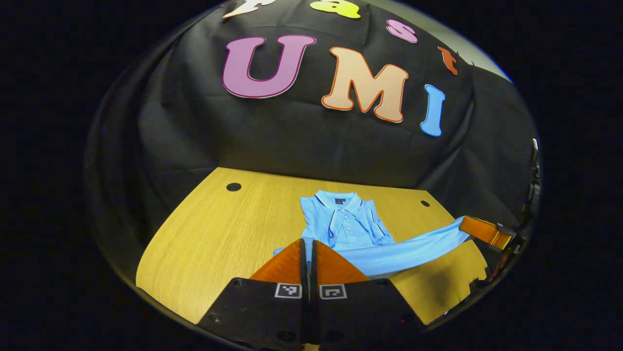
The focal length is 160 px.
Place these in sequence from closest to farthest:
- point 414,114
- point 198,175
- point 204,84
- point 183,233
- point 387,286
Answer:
1. point 387,286
2. point 183,233
3. point 204,84
4. point 414,114
5. point 198,175

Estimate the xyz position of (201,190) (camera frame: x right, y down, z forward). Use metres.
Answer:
(-0.368, 0.044, 0.427)

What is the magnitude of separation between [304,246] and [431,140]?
2.435 feet

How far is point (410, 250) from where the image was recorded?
0.158 metres

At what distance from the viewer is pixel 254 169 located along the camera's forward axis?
0.596m

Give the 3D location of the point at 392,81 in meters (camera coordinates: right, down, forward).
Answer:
(0.303, -0.410, 0.413)

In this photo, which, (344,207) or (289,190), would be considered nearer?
(344,207)

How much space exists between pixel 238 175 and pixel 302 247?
520 millimetres

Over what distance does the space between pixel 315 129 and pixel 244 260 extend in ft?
1.572

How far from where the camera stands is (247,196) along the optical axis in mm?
460

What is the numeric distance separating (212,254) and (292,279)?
0.929 feet

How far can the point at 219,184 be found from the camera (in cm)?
48.0

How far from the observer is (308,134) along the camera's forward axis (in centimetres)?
51.6

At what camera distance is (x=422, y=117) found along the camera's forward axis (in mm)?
486

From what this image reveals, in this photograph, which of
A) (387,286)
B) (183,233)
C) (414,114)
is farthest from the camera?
(414,114)

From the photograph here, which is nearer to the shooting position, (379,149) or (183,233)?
(183,233)

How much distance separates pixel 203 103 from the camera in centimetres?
39.8

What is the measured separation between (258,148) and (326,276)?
0.538 m

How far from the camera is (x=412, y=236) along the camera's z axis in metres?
0.380

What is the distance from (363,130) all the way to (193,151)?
2.204 feet

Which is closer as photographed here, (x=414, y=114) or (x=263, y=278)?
(x=263, y=278)

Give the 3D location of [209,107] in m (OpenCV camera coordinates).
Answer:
(-0.363, -0.288, 0.413)

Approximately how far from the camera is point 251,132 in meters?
0.498
